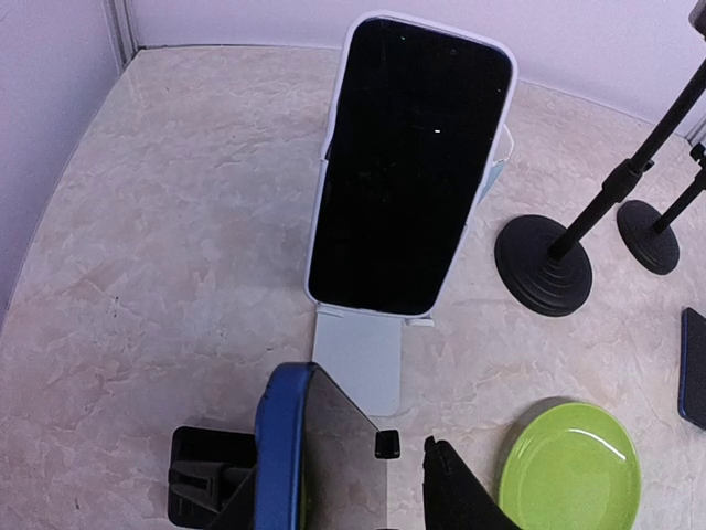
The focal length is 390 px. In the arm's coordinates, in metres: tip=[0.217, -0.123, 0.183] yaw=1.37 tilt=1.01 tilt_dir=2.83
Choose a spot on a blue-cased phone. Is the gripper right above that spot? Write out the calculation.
Blue-cased phone: at (289, 453)
Spot straight below the gripper: (317, 472)
Error right in the picture ≈ -0.018 m
Error up in the picture ≈ -0.001 m
Picture right, in the arm's axes = (cos(yaw), sin(yaw)) = (cos(1.37), sin(1.37)) = (0.199, 0.980)
Picture up, in the arm's axes = (-sin(yaw), cos(yaw)) = (-0.980, 0.199)
Move = error right × picture right + error up × picture up = -0.018 × (0.199, 0.980) + (-0.001) × (-0.980, 0.199) = (-0.003, -0.018) m
Target = tip + move = (0.217, -0.123) + (-0.003, -0.018) = (0.214, -0.141) m
Distance to move = √((-0.003)² + (-0.018)²) = 0.018 m
Lined up (within 0.02 m)? 0.018 < 0.02, so yes
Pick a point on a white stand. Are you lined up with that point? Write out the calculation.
White stand: at (355, 370)
Spot straight below the gripper: (317, 472)
Error right in the picture ≈ 0.026 m
Error up in the picture ≈ 0.076 m
Picture right, in the arm's axes = (cos(yaw), sin(yaw)) = (cos(1.37), sin(1.37)) = (0.199, 0.980)
Picture up, in the arm's axes = (-sin(yaw), cos(yaw)) = (-0.980, 0.199)
Move = error right × picture right + error up × picture up = 0.026 × (0.199, 0.980) + 0.076 × (-0.980, 0.199) = (-0.069, 0.041) m
Target = tip + move = (0.217, -0.123) + (-0.069, 0.041) = (0.148, -0.082) m
Distance to move = √((-0.069)² + 0.041²) = 0.080 m
Lined up (within 0.02 m)? 0.080 ≥ 0.02, so no
